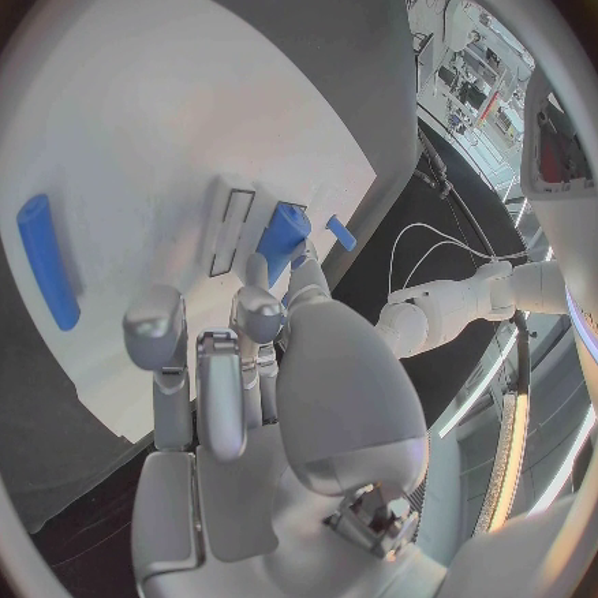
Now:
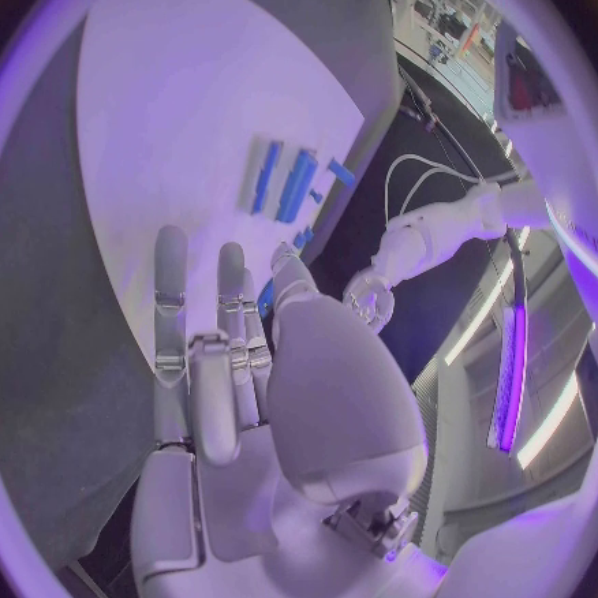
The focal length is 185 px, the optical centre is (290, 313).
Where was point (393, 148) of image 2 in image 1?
[404, 214]
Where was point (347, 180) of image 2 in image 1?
[349, 245]
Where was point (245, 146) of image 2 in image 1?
[199, 192]
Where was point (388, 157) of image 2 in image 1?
[397, 224]
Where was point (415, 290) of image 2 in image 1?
[413, 362]
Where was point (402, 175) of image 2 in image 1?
[410, 244]
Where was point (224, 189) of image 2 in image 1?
[171, 242]
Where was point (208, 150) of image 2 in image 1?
[140, 195]
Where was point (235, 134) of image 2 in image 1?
[182, 175]
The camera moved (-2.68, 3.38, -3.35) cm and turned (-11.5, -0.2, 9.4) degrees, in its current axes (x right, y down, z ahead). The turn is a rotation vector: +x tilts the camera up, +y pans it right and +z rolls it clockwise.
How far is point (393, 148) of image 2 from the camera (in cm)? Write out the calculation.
Same point in image 1: (404, 214)
Lens distortion: too large to triangulate
Estimated depth: about 54.0 cm
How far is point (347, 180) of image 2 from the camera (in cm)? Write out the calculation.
Same point in image 1: (349, 245)
Lens distortion: too large to triangulate
Estimated depth: about 23.9 cm
